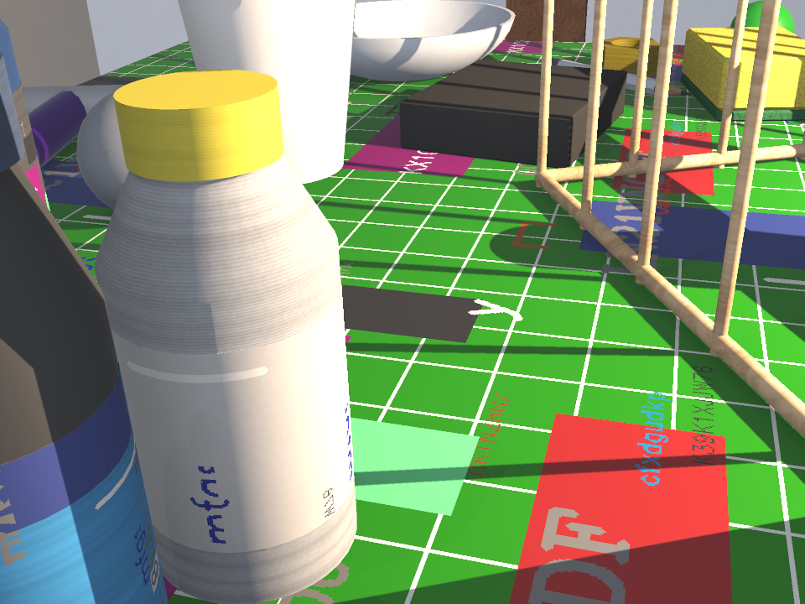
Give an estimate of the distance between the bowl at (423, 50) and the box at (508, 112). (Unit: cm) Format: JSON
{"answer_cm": 14.6}

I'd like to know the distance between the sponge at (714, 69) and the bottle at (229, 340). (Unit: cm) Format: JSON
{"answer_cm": 42.8}

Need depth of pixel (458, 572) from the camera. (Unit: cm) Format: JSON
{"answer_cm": 19.8}

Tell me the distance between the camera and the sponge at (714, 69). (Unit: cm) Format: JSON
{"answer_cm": 50.7}

